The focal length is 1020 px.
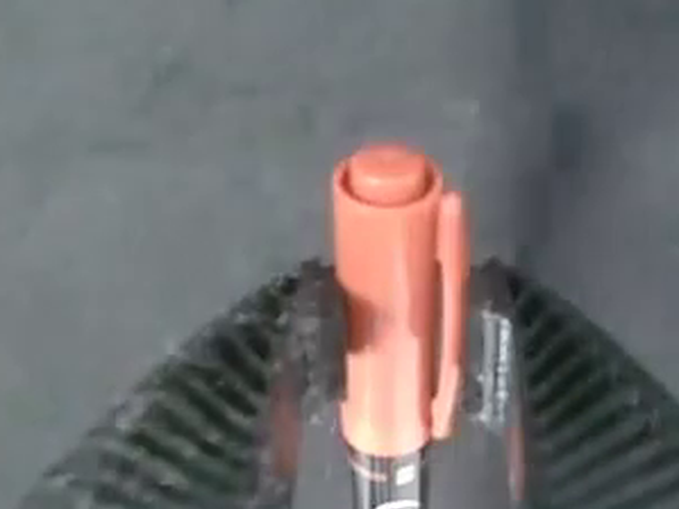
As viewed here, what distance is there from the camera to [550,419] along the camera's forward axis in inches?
4.06

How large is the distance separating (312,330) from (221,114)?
4.1 cm

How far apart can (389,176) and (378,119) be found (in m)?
0.024

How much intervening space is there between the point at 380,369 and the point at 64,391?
0.078m

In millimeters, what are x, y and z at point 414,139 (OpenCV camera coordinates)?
(10, -16, 145)

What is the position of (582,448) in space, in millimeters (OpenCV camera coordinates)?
(23, 19, 98)

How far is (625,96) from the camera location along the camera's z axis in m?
0.135

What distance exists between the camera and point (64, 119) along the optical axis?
15.2cm

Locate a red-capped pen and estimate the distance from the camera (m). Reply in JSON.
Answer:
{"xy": [389, 287], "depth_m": 0.126}

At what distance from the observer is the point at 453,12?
0.429 feet

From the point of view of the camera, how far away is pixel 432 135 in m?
0.144

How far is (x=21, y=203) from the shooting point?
6.46 inches

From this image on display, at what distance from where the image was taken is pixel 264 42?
139 millimetres

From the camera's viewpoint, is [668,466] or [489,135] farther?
[489,135]

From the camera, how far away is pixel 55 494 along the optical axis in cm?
9.7

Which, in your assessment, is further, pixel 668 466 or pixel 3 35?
pixel 3 35

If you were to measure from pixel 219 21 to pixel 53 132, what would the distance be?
3.2cm
